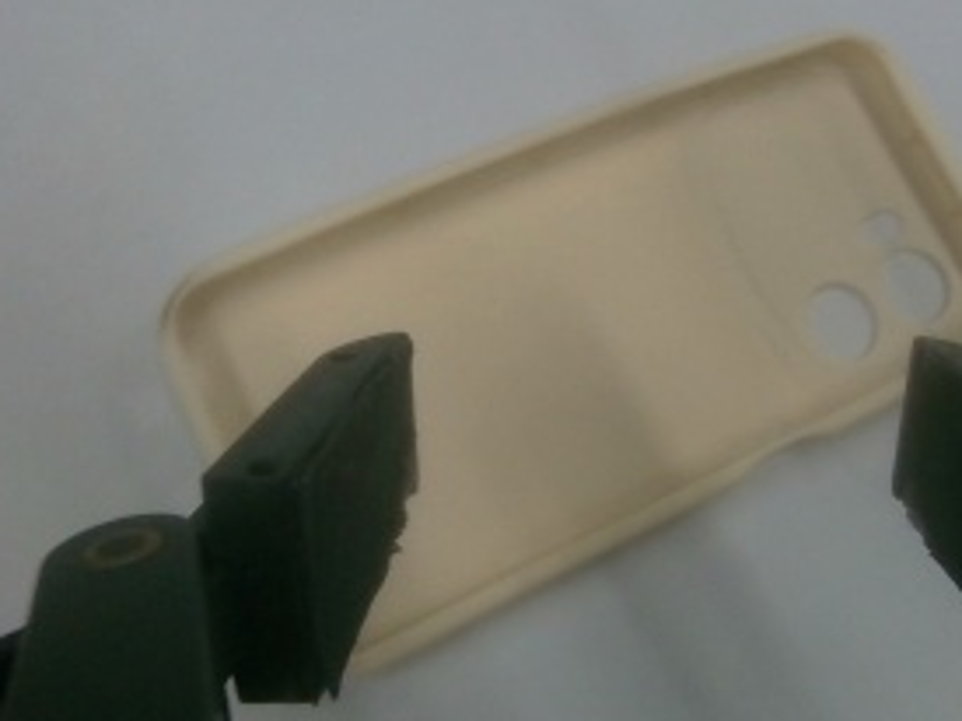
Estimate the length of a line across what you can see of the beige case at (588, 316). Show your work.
Physical size ≈ 8.6 cm
Edge pixels: (502, 151), (687, 505)
Size in pixels = √((687 - 502)² + (505 - 151)²) = 399 px
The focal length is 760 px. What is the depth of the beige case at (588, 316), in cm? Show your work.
Distance = focal length · physical size / size in pixels = 760 · 8.6 / 399 = 16.4 cm
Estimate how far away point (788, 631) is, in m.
0.153
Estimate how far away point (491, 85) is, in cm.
17.3
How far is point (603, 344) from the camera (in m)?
0.162
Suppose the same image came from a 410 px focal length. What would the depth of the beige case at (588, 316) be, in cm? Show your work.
Distance = focal length · physical size / size in pixels = 410 · 8.6 / 399 = 8.8 cm
